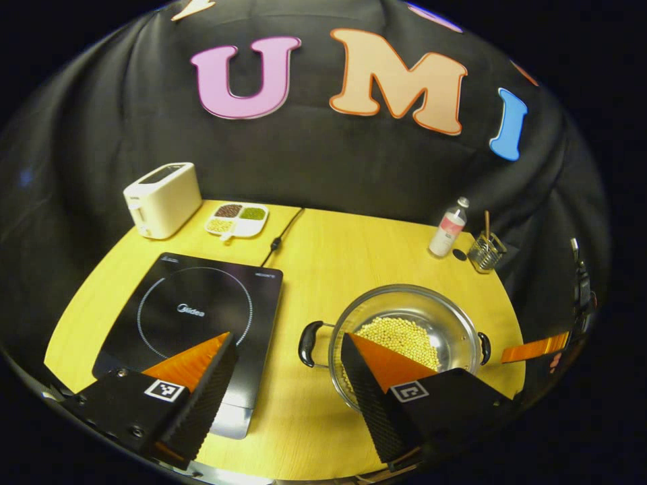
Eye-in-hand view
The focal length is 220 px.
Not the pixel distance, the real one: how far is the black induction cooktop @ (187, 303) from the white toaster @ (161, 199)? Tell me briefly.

About 12.3 inches, straight-line.

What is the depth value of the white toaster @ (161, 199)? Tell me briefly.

Approximately 15.4 inches.

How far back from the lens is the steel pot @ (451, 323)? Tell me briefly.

Around 12.1 inches.

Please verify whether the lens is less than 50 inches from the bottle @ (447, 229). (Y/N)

Y

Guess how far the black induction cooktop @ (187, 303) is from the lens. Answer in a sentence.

The black induction cooktop @ (187, 303) sits about 10.5 inches away.

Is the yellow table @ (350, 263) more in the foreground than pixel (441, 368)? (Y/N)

N

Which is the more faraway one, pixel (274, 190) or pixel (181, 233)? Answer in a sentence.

Pixel (274, 190) is farther.

